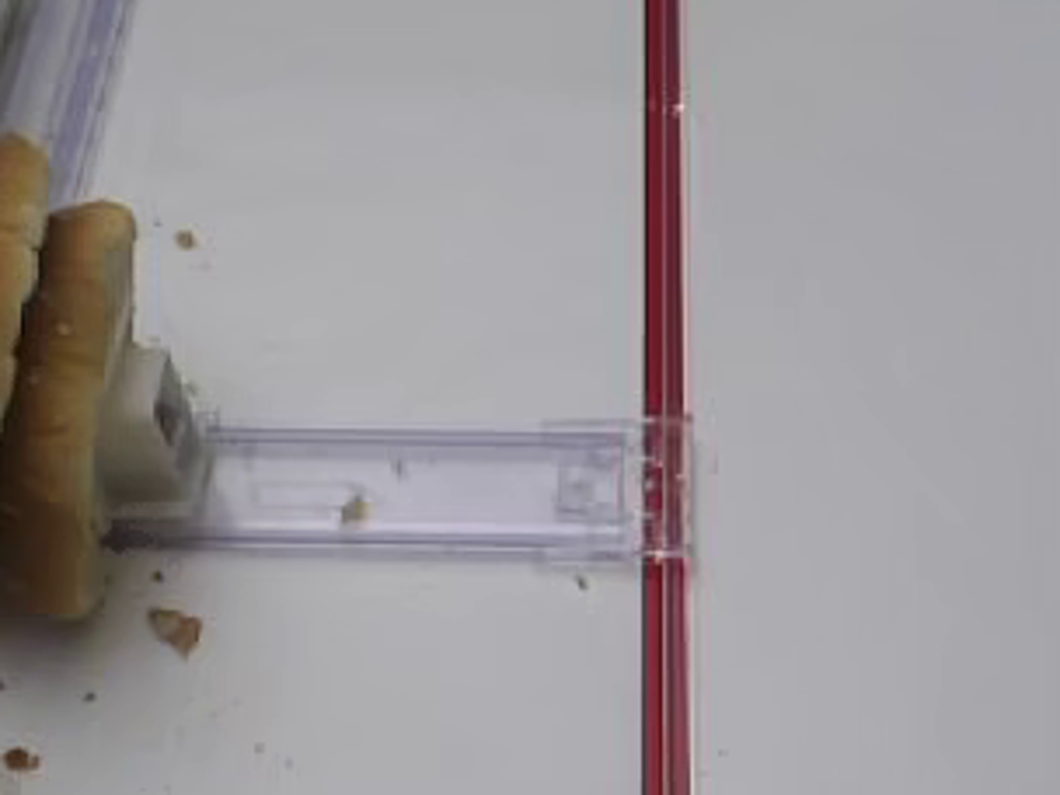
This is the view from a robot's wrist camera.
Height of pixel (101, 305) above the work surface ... 7.5cm
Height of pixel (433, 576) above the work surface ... 0.0cm
